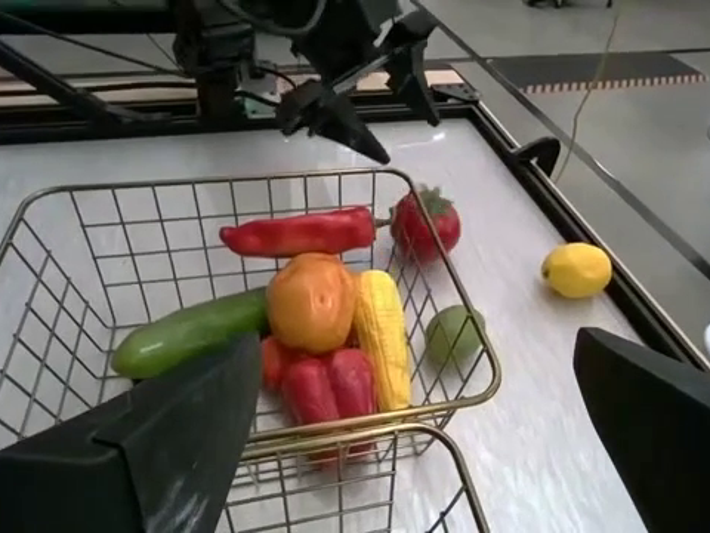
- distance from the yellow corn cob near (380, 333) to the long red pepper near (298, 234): 9.8 centimeters
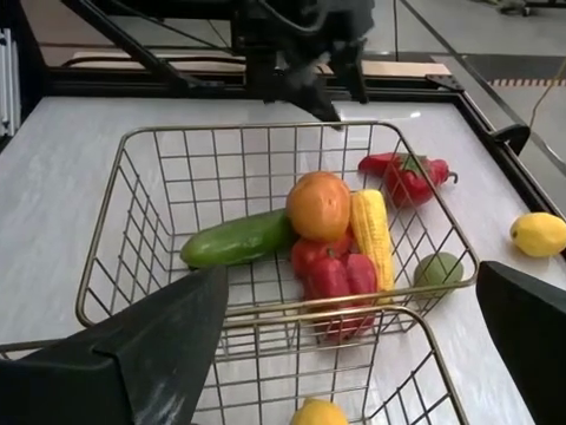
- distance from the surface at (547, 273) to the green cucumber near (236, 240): 35.9 centimeters
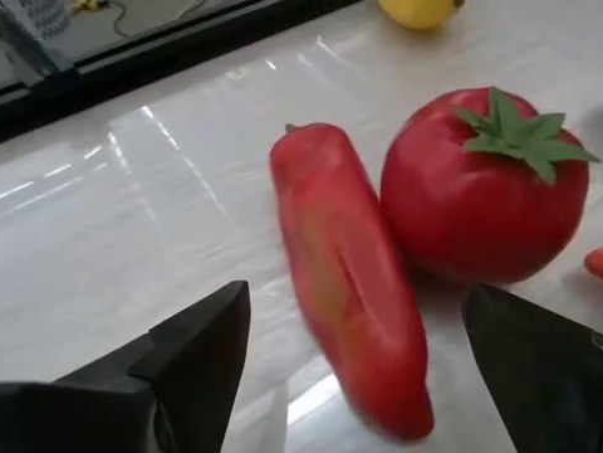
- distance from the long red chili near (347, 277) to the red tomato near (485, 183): 5.3 centimeters
